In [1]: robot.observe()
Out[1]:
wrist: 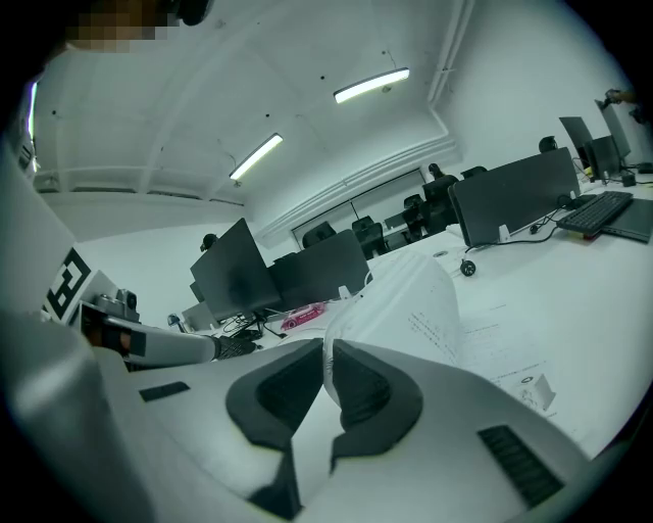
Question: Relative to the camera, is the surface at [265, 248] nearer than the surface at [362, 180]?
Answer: no

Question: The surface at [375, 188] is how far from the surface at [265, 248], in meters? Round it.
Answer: Roughly 3.3 m in a straight line.

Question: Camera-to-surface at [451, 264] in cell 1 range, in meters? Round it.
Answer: 0.5 m, roughly.

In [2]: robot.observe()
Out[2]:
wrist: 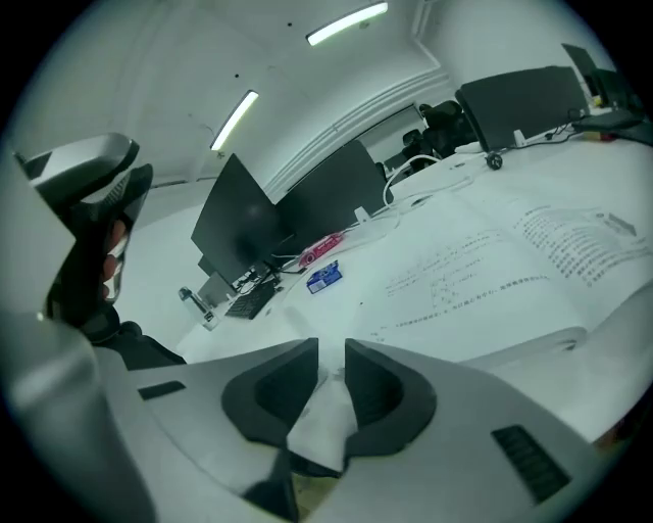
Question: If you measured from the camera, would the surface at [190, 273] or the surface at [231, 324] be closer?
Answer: Closer: the surface at [231, 324]

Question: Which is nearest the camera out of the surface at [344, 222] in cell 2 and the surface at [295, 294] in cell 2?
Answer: The surface at [295, 294] in cell 2 is closer.

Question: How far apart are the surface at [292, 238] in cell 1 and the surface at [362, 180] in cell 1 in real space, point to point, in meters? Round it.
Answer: About 2.2 m.

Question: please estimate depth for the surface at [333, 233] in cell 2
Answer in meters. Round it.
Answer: About 0.6 m.

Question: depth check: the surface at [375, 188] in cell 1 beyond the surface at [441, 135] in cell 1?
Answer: yes

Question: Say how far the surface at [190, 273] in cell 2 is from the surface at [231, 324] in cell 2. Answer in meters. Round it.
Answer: roughly 2.5 m

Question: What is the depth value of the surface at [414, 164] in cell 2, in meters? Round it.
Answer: The surface at [414, 164] in cell 2 sits about 2.1 m away.

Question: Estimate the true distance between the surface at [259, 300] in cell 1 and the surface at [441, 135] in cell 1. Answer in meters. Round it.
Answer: I get 3.9 m.

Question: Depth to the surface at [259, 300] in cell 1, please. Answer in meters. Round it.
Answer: Around 0.6 m.

